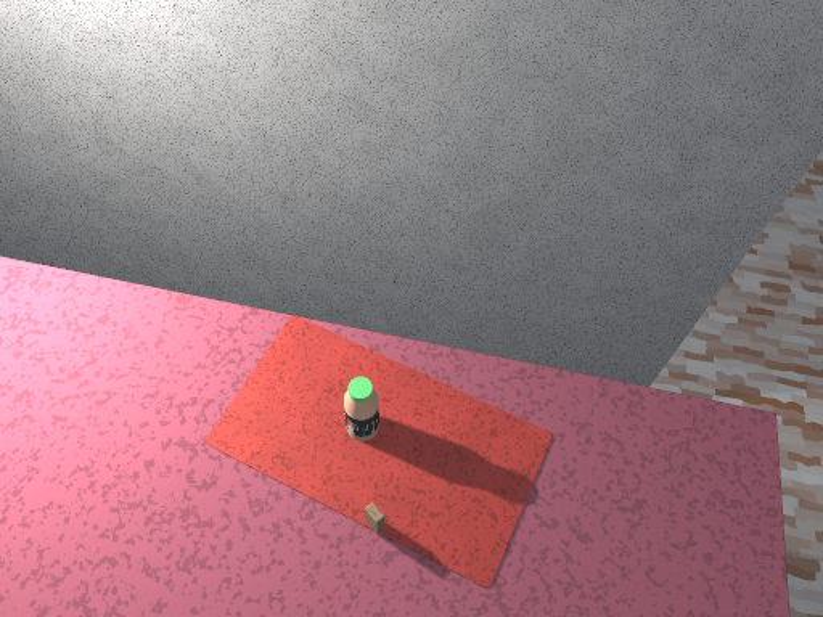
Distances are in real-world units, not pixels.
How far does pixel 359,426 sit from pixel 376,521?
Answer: 126 millimeters
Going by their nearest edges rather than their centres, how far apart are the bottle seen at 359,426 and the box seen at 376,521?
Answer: 100 millimeters
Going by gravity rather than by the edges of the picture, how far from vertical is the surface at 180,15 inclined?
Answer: 0 degrees
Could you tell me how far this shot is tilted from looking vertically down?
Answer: 32 degrees
